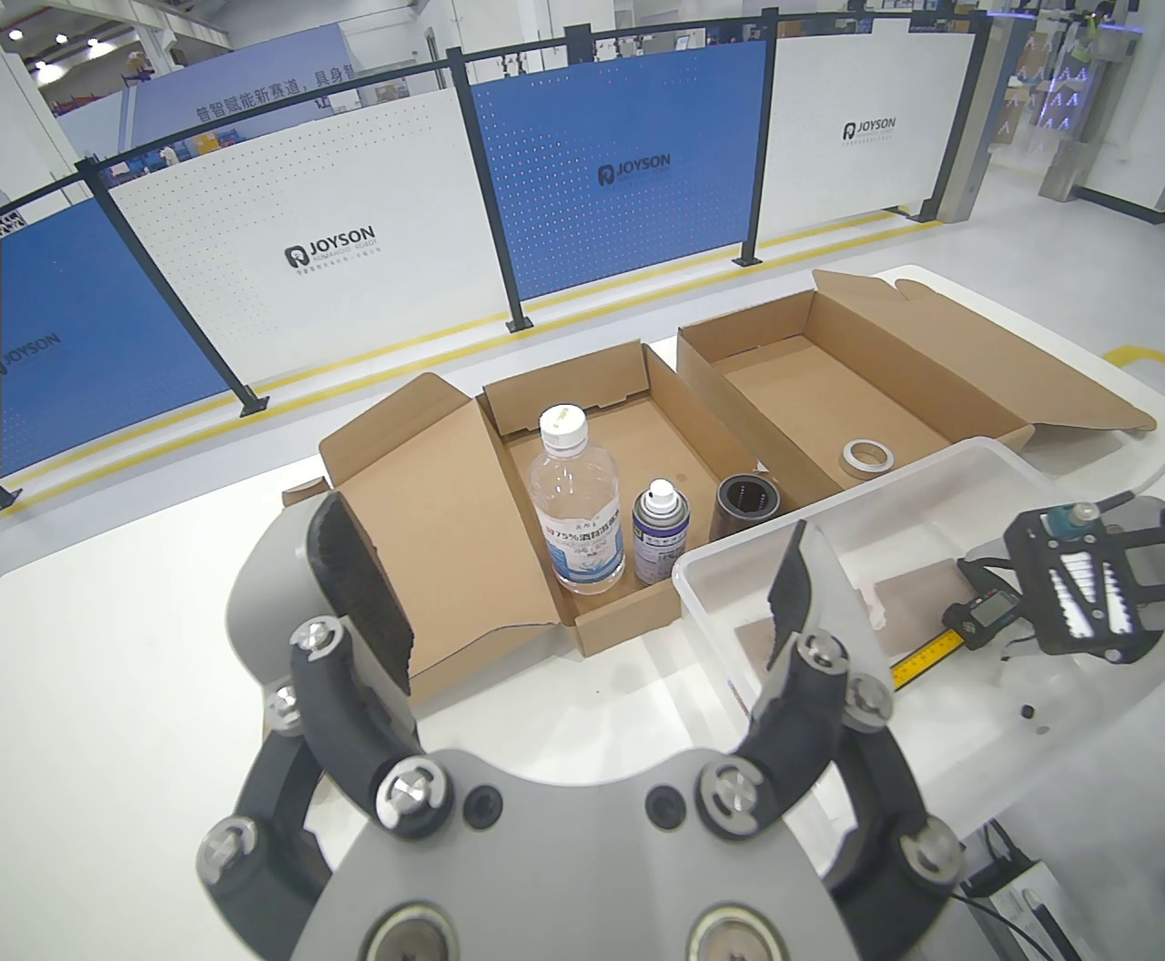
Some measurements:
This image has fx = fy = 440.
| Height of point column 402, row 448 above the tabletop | 4 cm |
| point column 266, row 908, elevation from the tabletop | 29 cm |
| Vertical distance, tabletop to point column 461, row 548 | 5 cm |
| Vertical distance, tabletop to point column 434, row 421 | 5 cm |
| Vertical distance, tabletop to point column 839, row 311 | 5 cm |
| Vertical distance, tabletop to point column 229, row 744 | 0 cm |
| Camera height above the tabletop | 36 cm |
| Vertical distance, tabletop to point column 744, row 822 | 29 cm |
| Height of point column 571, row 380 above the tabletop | 5 cm |
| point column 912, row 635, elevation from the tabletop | 0 cm |
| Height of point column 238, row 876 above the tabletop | 29 cm |
